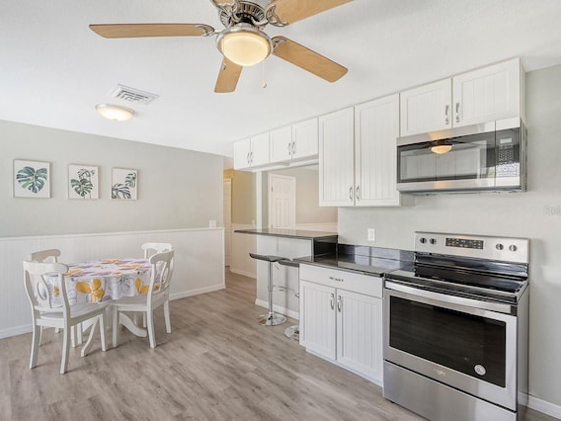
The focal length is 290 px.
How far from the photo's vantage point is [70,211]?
11.9ft

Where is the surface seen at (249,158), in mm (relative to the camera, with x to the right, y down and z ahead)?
(-420, -693, 3882)

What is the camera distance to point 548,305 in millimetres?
2050

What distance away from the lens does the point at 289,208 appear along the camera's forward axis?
580 centimetres

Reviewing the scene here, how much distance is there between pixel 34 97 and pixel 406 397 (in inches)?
153

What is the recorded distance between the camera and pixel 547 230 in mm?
2050

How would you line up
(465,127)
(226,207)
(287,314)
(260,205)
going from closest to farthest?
(465,127) → (287,314) → (260,205) → (226,207)

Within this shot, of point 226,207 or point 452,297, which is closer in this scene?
point 452,297

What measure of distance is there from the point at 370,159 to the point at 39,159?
12.4 feet

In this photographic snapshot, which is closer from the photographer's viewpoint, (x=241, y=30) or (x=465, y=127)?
(x=241, y=30)

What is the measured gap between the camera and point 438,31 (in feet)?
5.46

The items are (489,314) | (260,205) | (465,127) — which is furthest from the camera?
(260,205)

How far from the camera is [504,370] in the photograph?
5.56ft

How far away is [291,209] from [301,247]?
232cm

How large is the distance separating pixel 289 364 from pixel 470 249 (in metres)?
1.79

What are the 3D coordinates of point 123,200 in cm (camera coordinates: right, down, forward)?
(-222, -15, 407)

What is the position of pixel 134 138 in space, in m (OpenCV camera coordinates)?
(-2.06, -1.01, 4.06)

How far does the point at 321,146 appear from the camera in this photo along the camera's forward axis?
3.03m

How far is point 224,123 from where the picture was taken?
3.32m

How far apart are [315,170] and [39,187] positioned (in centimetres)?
468

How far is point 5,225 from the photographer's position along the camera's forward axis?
10.6 feet

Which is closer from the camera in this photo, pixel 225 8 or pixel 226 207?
pixel 225 8

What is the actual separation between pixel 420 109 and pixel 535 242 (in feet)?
4.14
